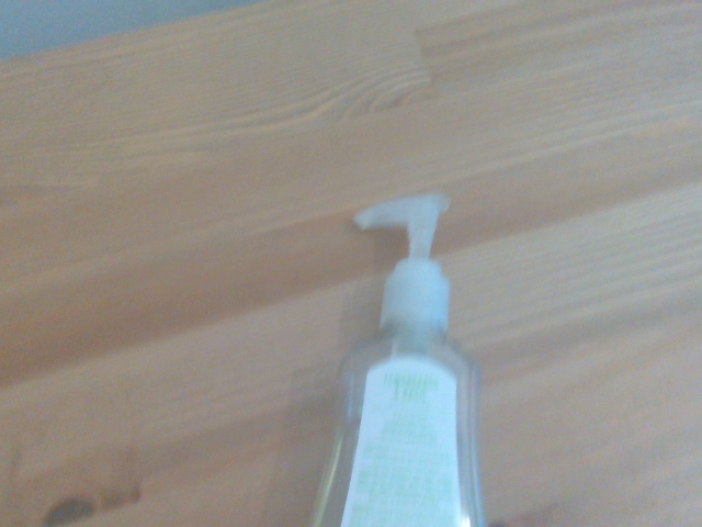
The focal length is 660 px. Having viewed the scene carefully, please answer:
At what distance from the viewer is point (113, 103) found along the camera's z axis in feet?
1.109

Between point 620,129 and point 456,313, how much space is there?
13.1cm

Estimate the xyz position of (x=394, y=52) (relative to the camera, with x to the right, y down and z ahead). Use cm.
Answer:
(2.5, -11.6, 35.2)

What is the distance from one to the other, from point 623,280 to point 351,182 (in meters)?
0.130

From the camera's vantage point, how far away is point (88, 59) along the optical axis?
1.149 ft

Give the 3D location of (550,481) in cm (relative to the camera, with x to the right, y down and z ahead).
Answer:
(7.9, 8.2, 25.9)

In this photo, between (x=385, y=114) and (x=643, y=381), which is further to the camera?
(x=385, y=114)

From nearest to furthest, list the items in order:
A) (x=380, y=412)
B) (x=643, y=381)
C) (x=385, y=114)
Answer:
(x=380, y=412) < (x=643, y=381) < (x=385, y=114)

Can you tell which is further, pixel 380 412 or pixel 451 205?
pixel 451 205

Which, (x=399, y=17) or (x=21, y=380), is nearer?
(x=21, y=380)

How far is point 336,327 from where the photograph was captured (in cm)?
28.6

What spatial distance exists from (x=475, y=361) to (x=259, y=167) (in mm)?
137

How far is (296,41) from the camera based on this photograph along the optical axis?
1.166 ft

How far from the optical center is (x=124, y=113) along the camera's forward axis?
335mm

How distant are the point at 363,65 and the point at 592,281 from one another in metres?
0.160

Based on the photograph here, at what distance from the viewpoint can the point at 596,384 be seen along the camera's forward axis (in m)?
0.275

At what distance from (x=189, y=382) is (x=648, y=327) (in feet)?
0.642

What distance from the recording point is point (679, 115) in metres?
0.333

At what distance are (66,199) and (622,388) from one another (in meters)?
0.261

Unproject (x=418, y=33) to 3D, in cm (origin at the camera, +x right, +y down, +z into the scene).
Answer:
(3.8, -12.7, 35.8)

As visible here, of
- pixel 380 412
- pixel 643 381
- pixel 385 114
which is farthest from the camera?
pixel 385 114

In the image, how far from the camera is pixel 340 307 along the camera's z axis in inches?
11.42

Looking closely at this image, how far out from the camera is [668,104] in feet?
1.103
